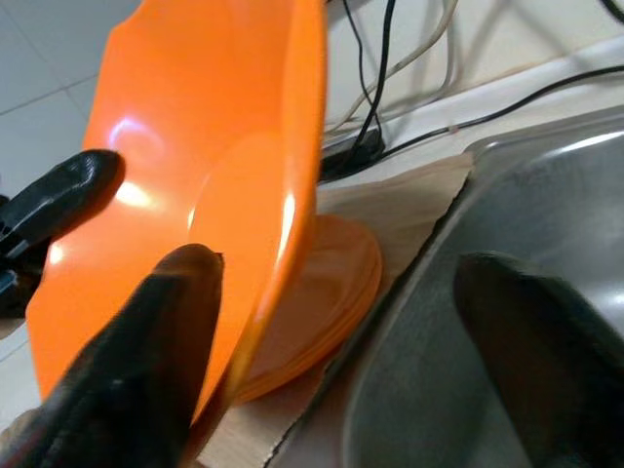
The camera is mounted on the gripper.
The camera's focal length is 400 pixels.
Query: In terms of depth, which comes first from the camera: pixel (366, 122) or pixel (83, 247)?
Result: Pixel (83, 247)
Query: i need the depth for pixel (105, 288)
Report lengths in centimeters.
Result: 20.5 cm
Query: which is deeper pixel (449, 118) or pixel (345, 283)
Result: Pixel (449, 118)
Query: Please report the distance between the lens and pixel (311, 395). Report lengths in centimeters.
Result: 21.1 cm
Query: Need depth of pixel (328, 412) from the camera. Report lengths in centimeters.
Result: 20.6 cm
